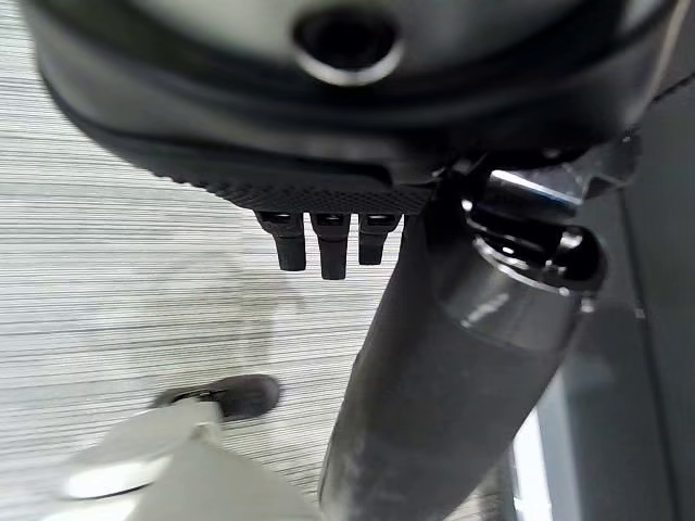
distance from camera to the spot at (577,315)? about 0.063 m
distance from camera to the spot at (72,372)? about 0.479 m
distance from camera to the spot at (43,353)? about 0.472 m
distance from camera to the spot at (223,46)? about 0.044 m
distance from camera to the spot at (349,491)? about 0.102 m
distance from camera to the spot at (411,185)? about 0.072 m
